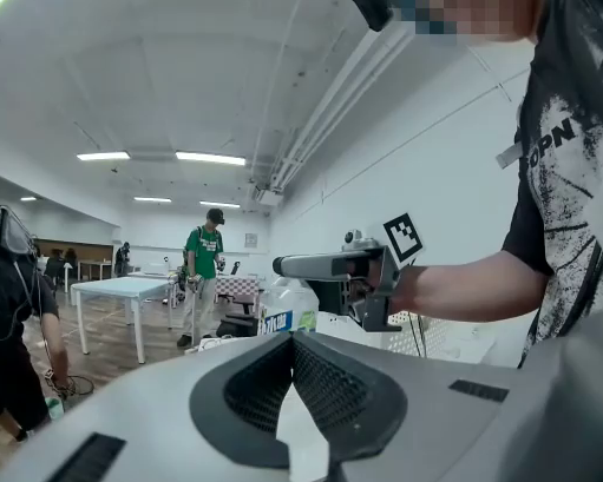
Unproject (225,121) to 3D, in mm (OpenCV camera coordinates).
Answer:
(-1377, -2241, 2813)

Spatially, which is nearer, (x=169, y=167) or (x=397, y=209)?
(x=397, y=209)

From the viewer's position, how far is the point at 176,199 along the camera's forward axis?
505.8 cm

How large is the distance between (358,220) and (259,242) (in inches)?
173.49

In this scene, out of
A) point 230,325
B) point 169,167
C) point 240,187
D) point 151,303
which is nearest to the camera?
point 230,325

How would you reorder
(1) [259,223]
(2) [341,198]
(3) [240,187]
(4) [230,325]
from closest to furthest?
(4) [230,325] → (2) [341,198] → (3) [240,187] → (1) [259,223]

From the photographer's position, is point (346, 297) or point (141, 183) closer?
point (346, 297)

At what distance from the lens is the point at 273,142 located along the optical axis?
11.536 ft

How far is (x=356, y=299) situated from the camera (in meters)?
0.226

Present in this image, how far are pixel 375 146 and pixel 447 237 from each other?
1251 millimetres

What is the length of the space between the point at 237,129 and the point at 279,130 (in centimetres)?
81.0

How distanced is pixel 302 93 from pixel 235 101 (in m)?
1.106

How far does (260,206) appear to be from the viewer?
19.303 feet

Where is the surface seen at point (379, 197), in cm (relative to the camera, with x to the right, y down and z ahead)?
(80.5, -45.1, 175.4)

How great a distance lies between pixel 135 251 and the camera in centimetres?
461.9

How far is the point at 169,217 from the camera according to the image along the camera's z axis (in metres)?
5.021

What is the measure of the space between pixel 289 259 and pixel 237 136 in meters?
3.937

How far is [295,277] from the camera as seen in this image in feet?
0.676

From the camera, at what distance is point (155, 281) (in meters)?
2.098

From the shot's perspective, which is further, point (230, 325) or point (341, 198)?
point (341, 198)

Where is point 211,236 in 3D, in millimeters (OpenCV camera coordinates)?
(-1127, -63, 2090)

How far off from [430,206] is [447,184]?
21.5 cm

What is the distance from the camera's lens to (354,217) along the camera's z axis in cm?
213.8
